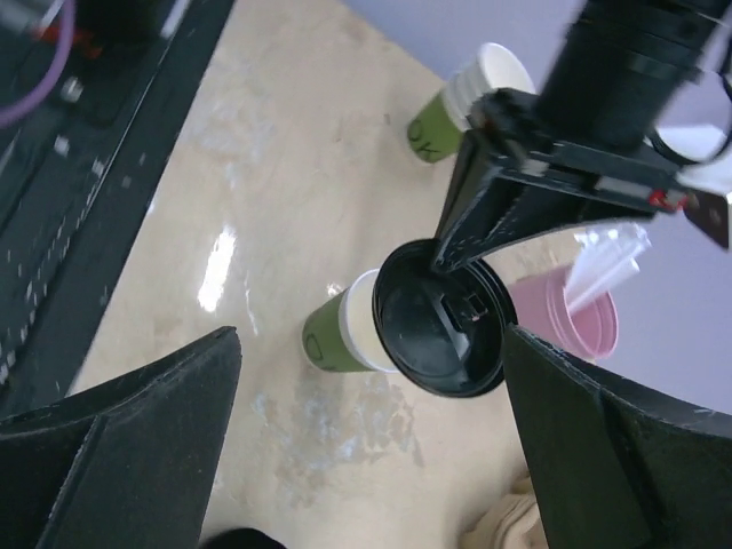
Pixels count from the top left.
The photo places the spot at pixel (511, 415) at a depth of 0.59 m.
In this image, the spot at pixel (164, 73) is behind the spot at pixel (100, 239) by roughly 0.07 m.
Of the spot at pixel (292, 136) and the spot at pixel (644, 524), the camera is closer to the spot at pixel (644, 524).
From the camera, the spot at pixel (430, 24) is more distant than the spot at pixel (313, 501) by 0.26 m.
